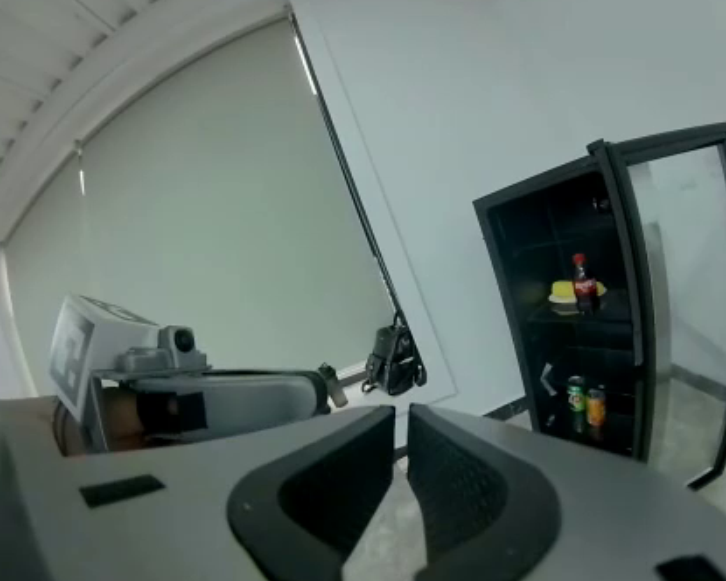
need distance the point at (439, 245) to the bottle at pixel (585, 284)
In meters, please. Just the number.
0.63
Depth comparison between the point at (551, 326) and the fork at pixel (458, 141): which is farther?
fork not found
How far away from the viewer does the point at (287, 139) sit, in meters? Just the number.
1.30
